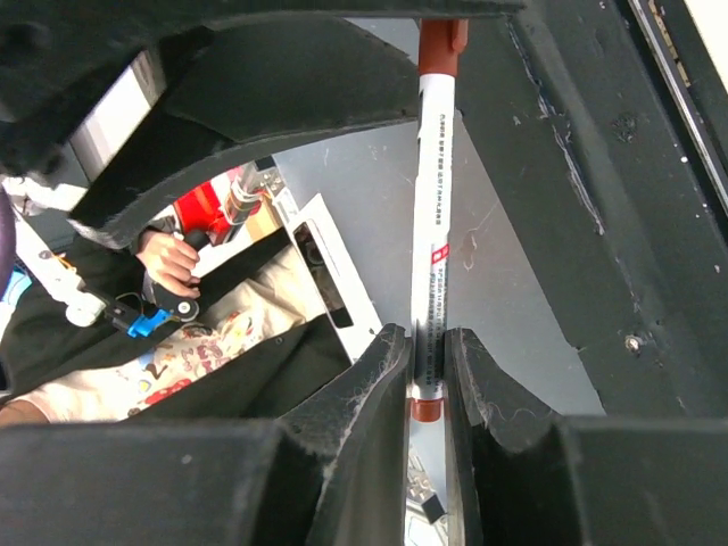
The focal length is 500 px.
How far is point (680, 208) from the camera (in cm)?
25.0
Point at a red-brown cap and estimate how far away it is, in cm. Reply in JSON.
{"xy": [441, 32], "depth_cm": 13.1}
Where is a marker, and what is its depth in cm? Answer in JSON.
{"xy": [431, 205], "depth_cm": 13.9}
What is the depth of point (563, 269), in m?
0.33
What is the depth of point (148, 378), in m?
0.90
